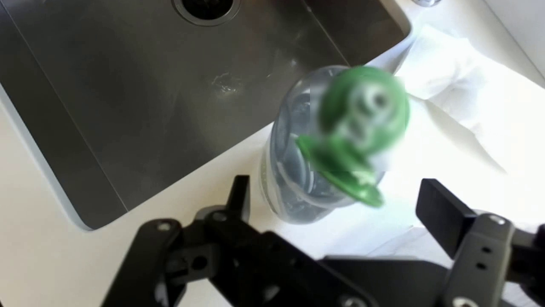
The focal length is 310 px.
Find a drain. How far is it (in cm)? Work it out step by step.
Location: (207, 13)
Endpoints: (178, 13), (236, 13)
Size in pixels = 236 - 178 = 58 px
True size ~ 9.7 cm
Depth = focal length * true size / size in pixels = 310 * 9.7 / 58 = 51.8 cm
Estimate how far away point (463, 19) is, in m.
0.371
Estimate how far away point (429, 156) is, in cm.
34.2
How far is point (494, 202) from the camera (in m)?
0.340
